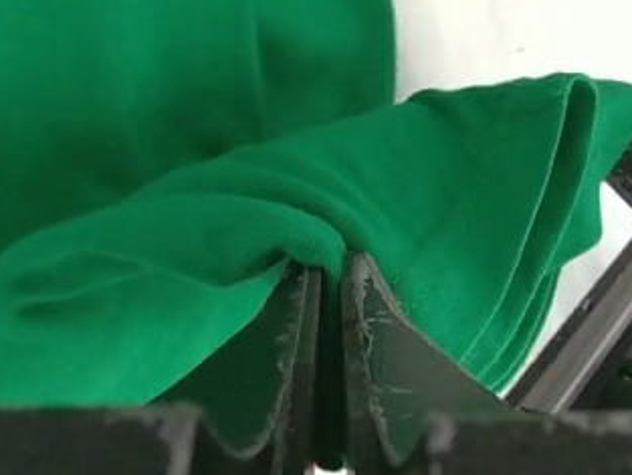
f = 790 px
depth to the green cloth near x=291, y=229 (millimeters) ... 142
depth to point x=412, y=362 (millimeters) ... 92
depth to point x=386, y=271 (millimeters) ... 158
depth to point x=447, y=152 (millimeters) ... 180
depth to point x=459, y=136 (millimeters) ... 183
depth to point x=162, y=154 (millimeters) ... 225
